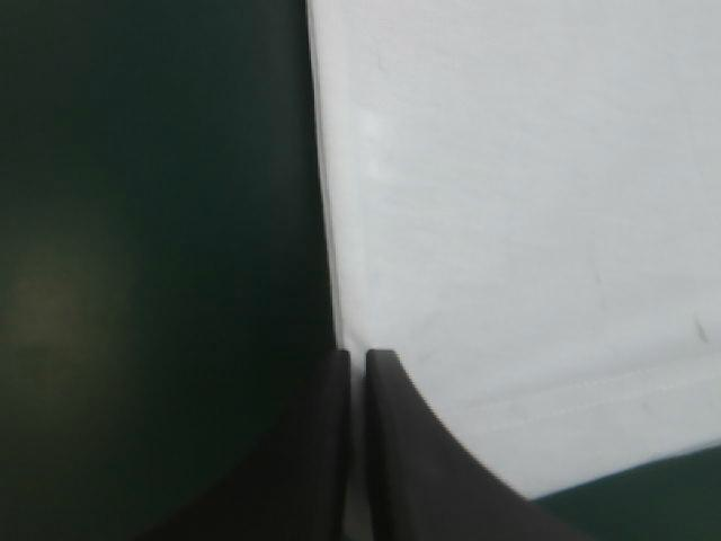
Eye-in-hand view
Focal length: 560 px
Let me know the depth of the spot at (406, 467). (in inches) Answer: 2.9 inches.
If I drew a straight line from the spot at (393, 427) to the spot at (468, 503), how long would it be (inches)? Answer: 0.8 inches.
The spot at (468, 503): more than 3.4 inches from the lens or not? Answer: No.
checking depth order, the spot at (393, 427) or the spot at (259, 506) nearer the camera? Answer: The spot at (259, 506).
